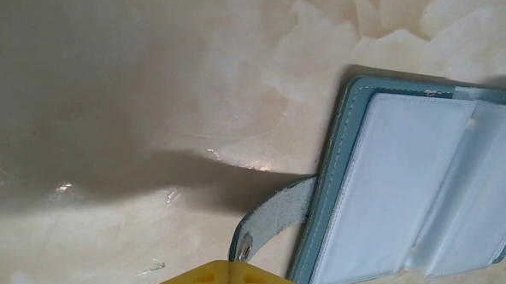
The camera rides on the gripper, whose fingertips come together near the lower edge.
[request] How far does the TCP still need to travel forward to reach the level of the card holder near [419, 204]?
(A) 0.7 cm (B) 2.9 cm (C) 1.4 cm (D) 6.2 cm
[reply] D
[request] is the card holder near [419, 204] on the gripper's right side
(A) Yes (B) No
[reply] A
